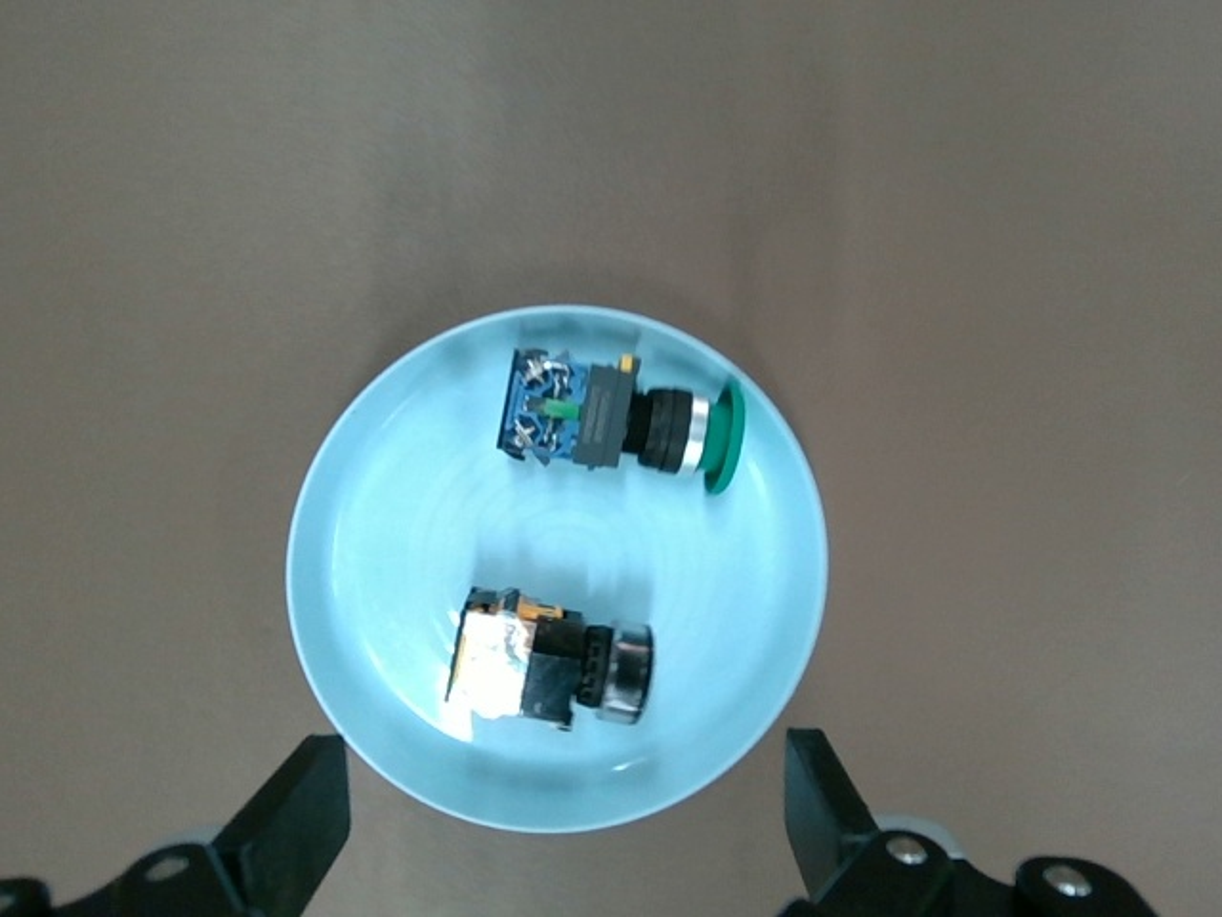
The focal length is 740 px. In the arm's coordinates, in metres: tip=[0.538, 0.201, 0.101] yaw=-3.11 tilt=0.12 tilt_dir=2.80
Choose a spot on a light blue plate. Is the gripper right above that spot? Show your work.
Light blue plate: at (417, 514)
Spot straight below the gripper: (557, 620)
Error right in the picture ≈ -0.048 m
Error up in the picture ≈ 0.034 m
Picture right, in the arm's axes = (cos(yaw), sin(yaw)) = (cos(-3.11), sin(-3.11)) = (-1.000, -0.032)
Picture up, in the arm's axes = (-sin(yaw), cos(yaw)) = (0.032, -1.000)
Move = error right × picture right + error up × picture up = -0.048 × (-1.000, -0.032) + 0.034 × (0.032, -1.000) = (0.049, -0.032) m
New position = tip + move = (0.538, 0.201) + (0.049, -0.032) = (0.587, 0.169) m
Length of the move = √(0.049² + (-0.032)²) = 0.059 m
Lined up (within 0.02 m)? 0.059 ≥ 0.02, so no
